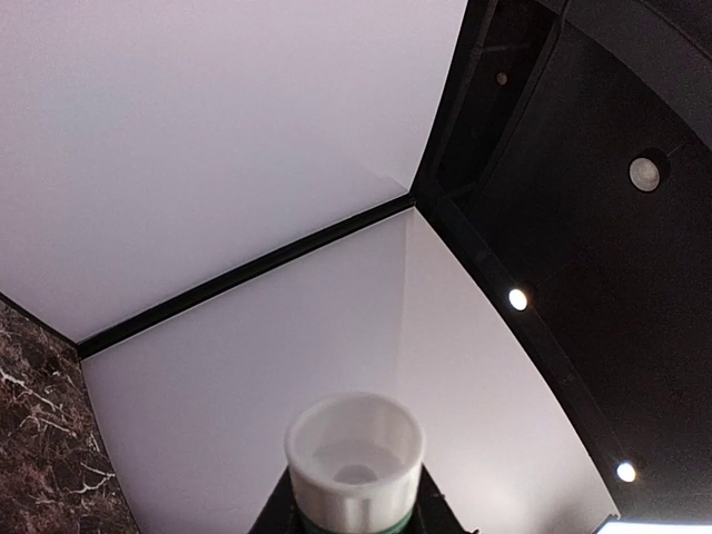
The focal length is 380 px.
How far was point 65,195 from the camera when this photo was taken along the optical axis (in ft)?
1.50

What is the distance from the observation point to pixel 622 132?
1814 millimetres

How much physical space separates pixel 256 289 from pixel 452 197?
2771 mm

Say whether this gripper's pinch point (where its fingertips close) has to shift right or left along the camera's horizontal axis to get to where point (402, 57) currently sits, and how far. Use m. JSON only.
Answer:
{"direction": "right", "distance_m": 0.096}

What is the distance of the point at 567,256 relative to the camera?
8.264 feet

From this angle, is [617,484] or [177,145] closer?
[177,145]

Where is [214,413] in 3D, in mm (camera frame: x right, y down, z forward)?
(-284, 311, 747)

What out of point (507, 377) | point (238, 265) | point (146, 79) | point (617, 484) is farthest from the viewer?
point (617, 484)

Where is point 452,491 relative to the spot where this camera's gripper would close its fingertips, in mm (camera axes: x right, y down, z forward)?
(218, 411, 593)

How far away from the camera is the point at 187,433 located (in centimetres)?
71.6

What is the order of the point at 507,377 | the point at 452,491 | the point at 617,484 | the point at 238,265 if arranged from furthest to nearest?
1. the point at 617,484
2. the point at 238,265
3. the point at 507,377
4. the point at 452,491

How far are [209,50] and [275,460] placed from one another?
735mm

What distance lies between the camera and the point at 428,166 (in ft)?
10.26

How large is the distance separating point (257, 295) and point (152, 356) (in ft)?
0.96

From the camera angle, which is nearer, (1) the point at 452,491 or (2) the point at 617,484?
(1) the point at 452,491

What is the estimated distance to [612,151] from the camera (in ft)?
6.31

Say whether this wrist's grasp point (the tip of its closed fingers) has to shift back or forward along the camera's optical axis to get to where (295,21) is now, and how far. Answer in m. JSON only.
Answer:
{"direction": "forward", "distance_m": 0.357}

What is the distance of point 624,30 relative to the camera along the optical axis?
1.27 meters

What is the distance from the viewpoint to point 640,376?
7.085 feet

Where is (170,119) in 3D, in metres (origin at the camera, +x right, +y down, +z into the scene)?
(-0.250, -0.212, 0.477)

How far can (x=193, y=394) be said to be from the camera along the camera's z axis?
76.3 cm

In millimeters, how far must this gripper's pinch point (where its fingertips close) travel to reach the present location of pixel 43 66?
500

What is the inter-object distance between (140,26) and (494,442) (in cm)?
95.8

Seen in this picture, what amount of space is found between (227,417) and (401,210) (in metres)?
0.69

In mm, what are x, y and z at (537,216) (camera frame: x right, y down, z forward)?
(1457, -396, 2649)

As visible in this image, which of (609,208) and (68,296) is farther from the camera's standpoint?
(609,208)

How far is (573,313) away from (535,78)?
5.761 feet
